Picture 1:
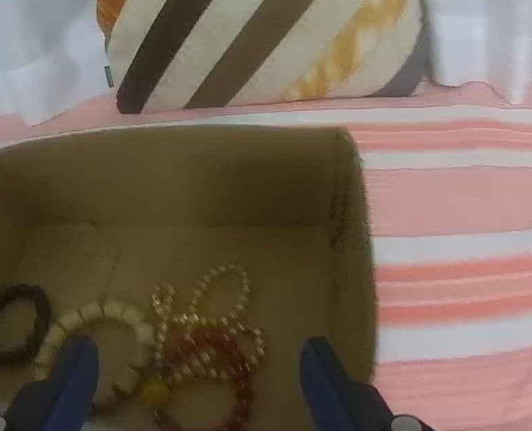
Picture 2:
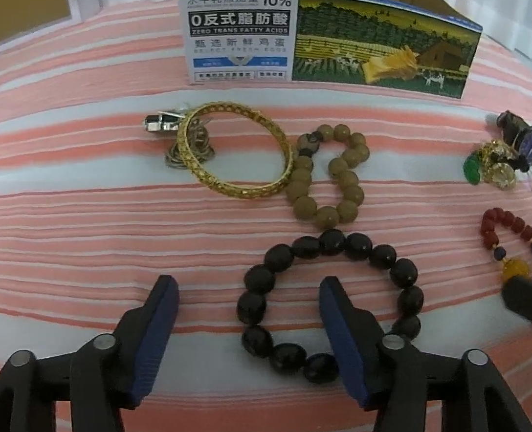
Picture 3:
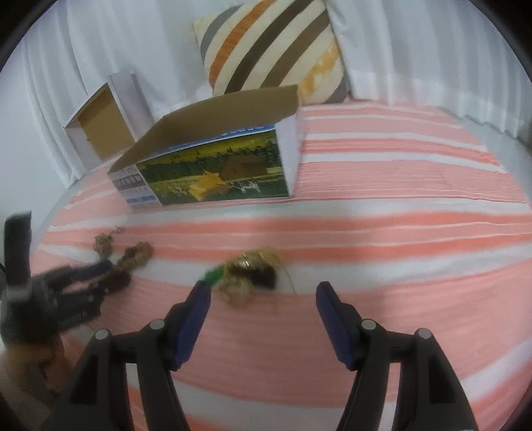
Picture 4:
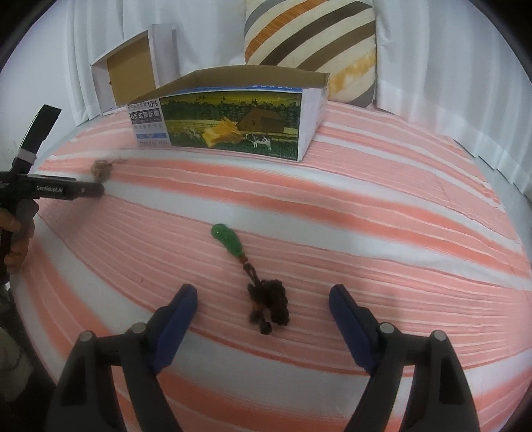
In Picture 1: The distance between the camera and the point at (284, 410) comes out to 0.227 m.
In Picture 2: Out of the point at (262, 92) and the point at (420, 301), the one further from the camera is the point at (262, 92).
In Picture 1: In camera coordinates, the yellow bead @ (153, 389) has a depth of 0.229 m.
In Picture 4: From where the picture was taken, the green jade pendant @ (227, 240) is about 0.143 m away.
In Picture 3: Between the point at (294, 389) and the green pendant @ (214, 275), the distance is 0.114 m.
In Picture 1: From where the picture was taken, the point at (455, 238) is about 0.314 m away.
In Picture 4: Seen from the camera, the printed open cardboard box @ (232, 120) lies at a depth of 0.201 m.
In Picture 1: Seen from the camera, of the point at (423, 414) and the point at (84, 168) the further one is the point at (84, 168).
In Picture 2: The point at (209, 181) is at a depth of 0.142 m.
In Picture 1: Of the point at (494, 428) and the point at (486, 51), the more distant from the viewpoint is the point at (486, 51).
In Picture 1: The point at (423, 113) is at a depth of 0.441 m.
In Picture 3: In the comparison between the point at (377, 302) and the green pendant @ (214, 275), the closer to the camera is the point at (377, 302).
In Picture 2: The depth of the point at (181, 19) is 0.179 m.
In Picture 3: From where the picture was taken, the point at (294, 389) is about 0.097 m away.
